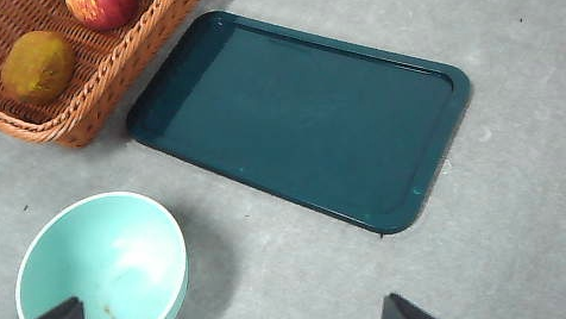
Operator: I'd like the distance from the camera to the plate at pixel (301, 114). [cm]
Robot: 45.7
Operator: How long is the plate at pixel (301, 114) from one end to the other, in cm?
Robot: 26.9
